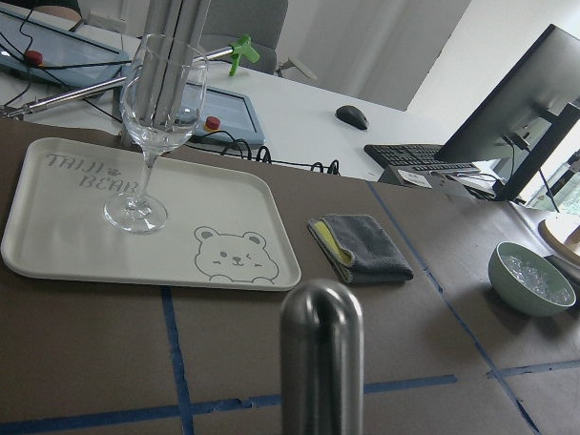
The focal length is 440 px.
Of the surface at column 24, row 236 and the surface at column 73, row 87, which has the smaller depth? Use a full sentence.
Out of the surface at column 24, row 236 and the surface at column 73, row 87, closest to the camera is the surface at column 24, row 236.
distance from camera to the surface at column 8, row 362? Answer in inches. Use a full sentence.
The distance between the lens and the surface at column 8, row 362 is 13.1 inches.
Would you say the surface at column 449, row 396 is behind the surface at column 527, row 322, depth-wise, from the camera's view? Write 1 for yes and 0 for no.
0
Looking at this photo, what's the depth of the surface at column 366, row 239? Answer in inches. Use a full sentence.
In this image, the depth of the surface at column 366, row 239 is roughly 25.2 inches.
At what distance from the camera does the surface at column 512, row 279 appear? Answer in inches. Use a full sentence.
In this image, the depth of the surface at column 512, row 279 is roughly 25.2 inches.
